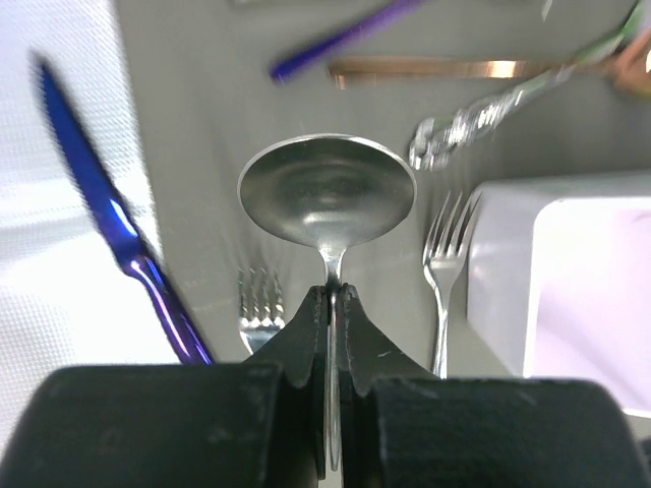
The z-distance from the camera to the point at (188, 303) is 0.23m.
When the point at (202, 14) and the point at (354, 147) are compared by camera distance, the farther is the point at (202, 14).
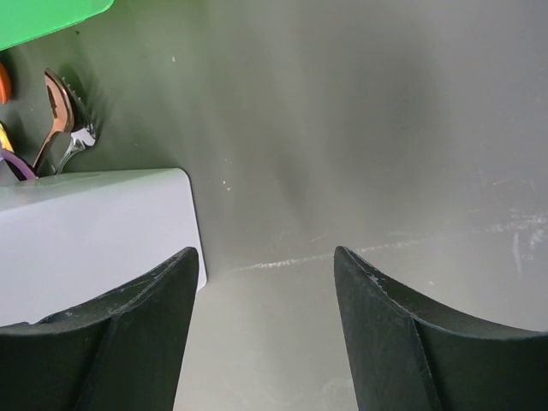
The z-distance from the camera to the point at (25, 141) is 0.30m.
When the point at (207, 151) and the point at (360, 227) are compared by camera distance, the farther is the point at (207, 151).
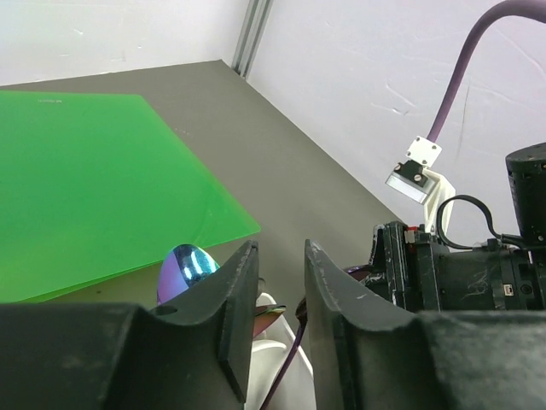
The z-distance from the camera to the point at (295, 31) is 0.61m.
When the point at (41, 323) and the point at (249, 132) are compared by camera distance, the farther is the point at (249, 132).
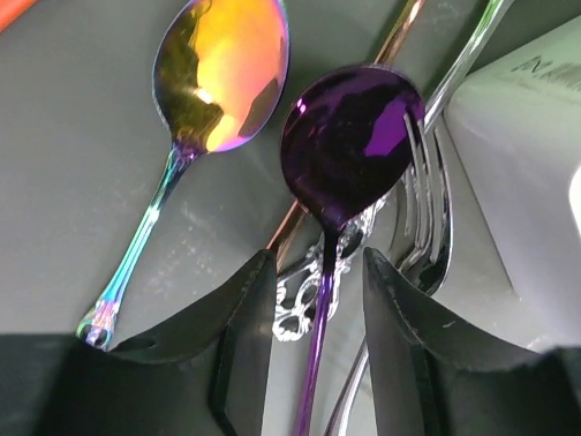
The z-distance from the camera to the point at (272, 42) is 0.11m.
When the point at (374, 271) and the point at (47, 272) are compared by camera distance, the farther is the point at (47, 272).
